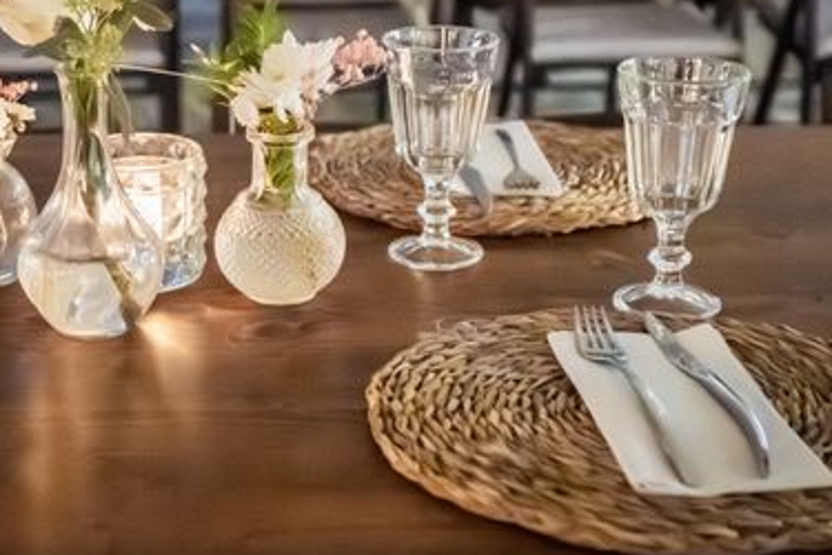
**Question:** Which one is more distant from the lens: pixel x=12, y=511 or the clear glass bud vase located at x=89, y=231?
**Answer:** The clear glass bud vase located at x=89, y=231.

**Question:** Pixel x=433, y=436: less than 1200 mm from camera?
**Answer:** No.

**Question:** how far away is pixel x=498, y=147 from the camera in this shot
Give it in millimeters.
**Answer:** 2253 mm.

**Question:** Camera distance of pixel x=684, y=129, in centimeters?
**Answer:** 187.7 cm.

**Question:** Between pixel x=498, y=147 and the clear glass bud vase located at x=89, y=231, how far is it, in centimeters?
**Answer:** 51.8 cm.

